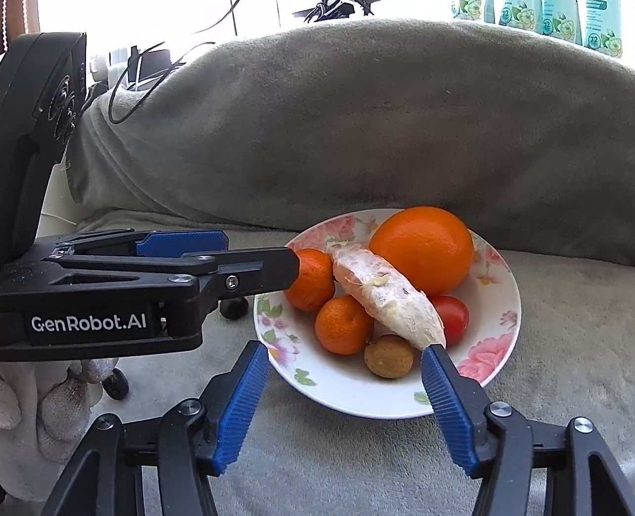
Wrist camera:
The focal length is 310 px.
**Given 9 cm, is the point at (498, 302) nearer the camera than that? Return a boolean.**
False

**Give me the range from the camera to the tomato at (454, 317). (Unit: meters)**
The camera is 0.166 m from the tomato at (454, 317).

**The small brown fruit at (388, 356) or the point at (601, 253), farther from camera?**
Probably the point at (601, 253).

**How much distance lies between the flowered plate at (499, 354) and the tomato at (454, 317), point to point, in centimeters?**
Close to 3.6 cm.

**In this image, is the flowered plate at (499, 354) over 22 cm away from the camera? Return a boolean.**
False

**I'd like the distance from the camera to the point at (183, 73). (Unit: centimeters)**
Approximately 21.2 cm.

